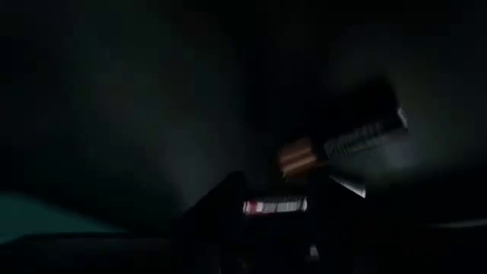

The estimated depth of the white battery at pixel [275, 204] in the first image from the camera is 14.5 centimeters.
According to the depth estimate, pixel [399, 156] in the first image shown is 10.6 centimeters from the camera.
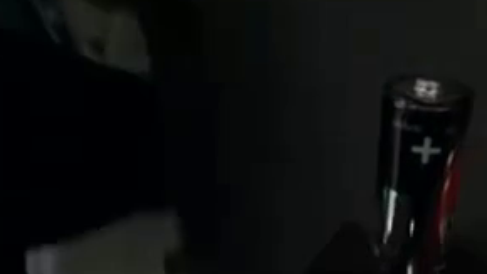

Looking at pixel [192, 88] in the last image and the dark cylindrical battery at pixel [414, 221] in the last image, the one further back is pixel [192, 88] in the last image.
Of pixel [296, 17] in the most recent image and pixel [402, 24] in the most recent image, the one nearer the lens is pixel [402, 24] in the most recent image.
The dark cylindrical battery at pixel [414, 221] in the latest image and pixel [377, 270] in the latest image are 0.9 centimeters apart.
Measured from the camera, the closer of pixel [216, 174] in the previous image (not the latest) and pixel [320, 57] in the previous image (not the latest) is pixel [320, 57] in the previous image (not the latest).
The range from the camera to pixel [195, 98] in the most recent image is 43.8 centimeters.
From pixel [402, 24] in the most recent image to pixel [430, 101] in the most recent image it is 26.2 centimeters.
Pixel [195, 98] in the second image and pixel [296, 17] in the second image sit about 11.2 centimeters from each other.
